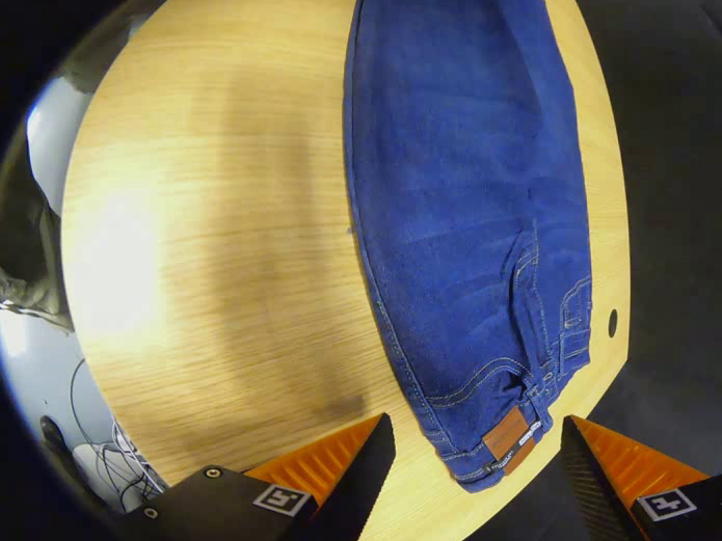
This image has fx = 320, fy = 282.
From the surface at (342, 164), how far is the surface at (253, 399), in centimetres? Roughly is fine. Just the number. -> 11
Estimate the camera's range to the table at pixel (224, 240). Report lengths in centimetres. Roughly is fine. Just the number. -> 10
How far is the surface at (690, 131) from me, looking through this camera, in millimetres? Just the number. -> 192
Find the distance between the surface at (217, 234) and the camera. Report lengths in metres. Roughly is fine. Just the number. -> 0.10
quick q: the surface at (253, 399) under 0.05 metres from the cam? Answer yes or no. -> no
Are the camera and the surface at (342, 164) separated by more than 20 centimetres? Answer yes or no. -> no
